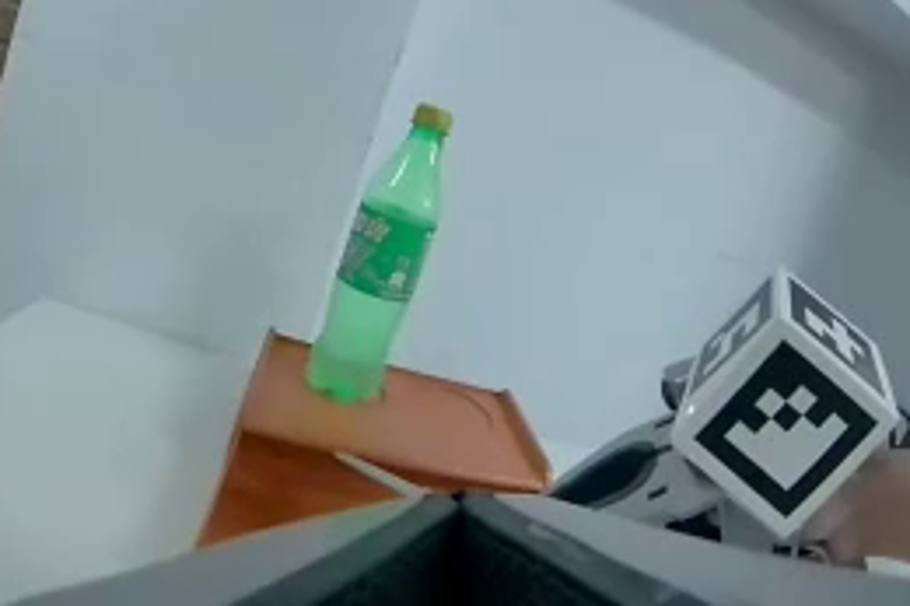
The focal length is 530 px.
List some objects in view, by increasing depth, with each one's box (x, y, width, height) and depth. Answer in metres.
green plastic bottle: [308, 105, 144, 298], 0.378 m
orange wooden box: [200, 333, 353, 213], 0.409 m

